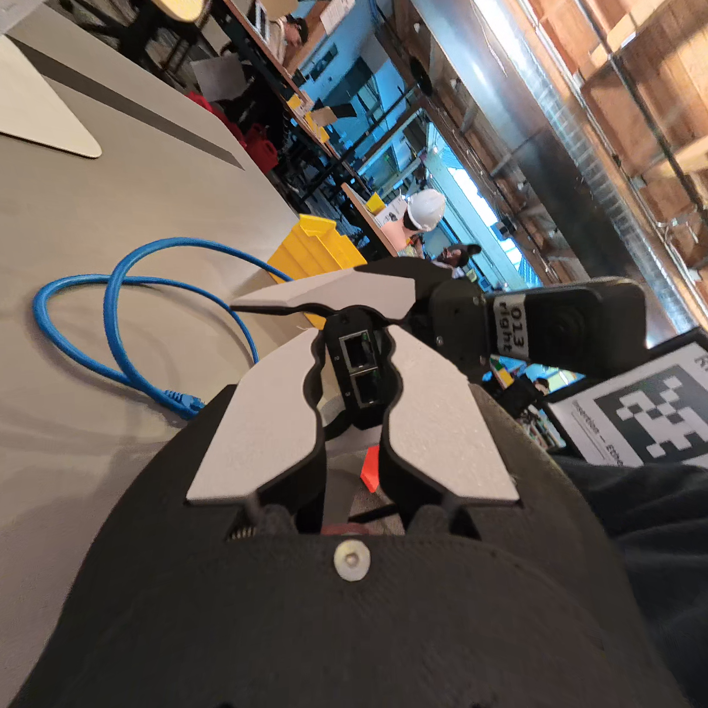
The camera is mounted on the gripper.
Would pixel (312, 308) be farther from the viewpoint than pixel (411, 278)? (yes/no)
No.

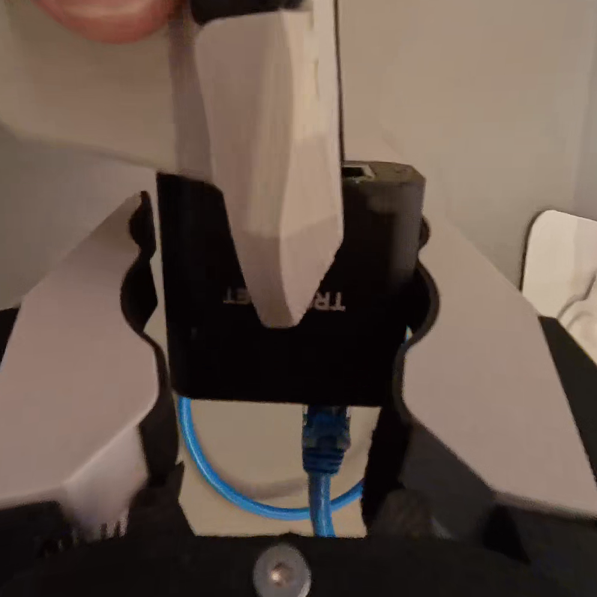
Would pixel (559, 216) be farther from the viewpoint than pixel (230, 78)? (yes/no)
Yes.

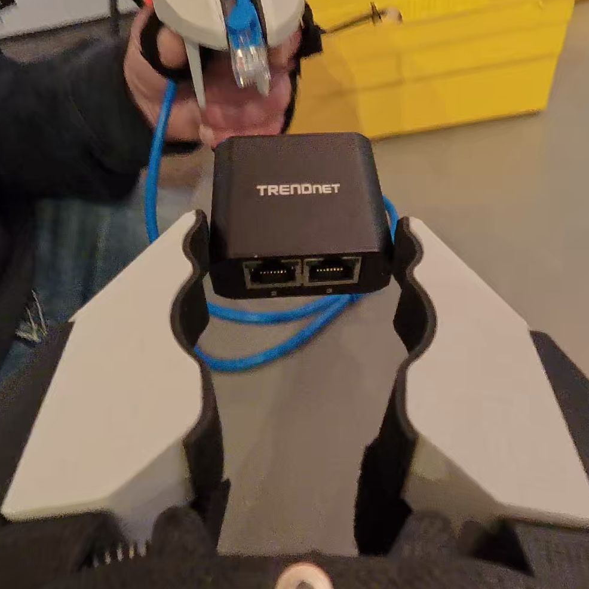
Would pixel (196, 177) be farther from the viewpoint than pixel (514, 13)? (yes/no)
Yes.

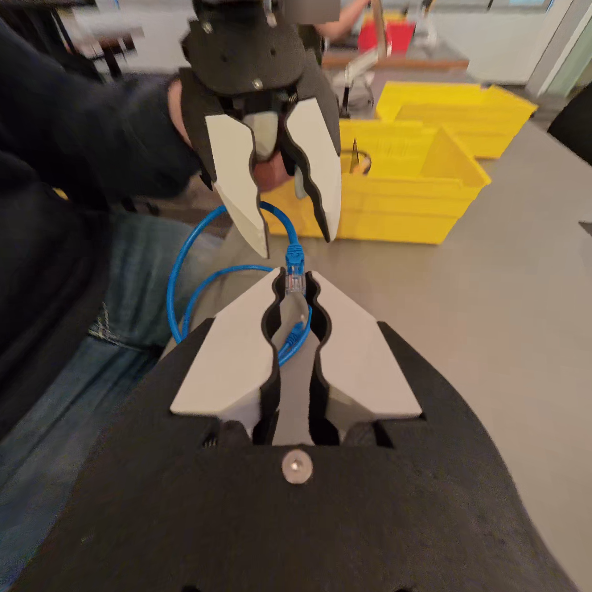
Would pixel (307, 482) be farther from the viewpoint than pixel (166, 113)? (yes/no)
No.

